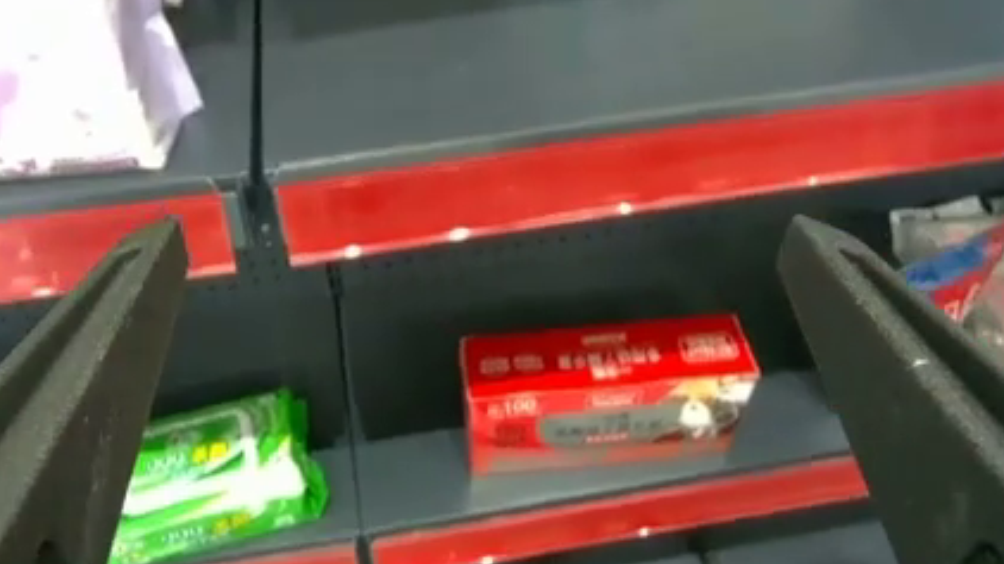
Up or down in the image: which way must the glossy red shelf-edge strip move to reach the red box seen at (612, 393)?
Down
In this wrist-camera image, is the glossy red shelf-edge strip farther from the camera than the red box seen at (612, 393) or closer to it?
Closer
